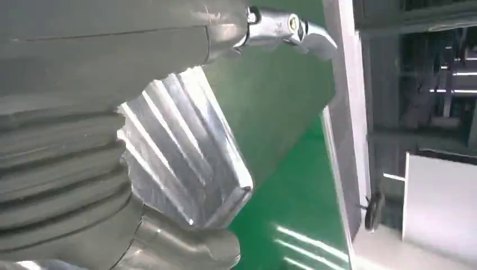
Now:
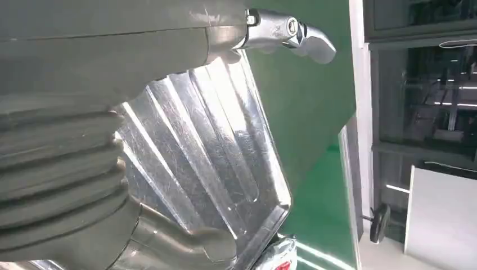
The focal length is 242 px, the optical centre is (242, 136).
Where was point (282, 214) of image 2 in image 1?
[244, 196]
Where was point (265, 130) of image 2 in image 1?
[214, 106]
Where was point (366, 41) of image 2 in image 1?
[356, 29]
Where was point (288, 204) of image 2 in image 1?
[250, 186]
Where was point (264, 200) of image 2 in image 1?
[219, 180]
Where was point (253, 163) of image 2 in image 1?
[204, 141]
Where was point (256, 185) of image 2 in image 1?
[210, 165]
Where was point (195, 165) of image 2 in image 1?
[130, 141]
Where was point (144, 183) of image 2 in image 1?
hidden
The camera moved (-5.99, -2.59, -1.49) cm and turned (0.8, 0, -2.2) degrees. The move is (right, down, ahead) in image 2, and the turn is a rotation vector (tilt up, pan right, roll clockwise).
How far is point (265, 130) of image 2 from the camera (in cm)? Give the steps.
Same point in image 1: (214, 106)
Lens distortion: small
Corrected for the turn = (214, 106) rotated by (-0.8, 0, 2.2) degrees = (215, 108)
Parallax in x = 215 − 265 = -50 px
Pixels from centre = 215 − 242 = -27 px
Depth = (focal length × move right − pixels from centre × move ahead) / parallax = (242 × (-5.99) − (-27) × (-1.49)) / (-50) = (-1449.58 − 40.23) / (-50) = -1489.81 / (-50) = 29.8 cm
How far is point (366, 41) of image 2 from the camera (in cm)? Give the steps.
Same point in image 1: (356, 29)
Lens distortion: small
Corrected for the turn = (356, 29) rotated by (-0.8, 0, 2.2) degrees = (359, 37)
Parallax in x = 359 − 366 = -7 px, too small to triangulate
Estimated depth ≈ 211.2 cm
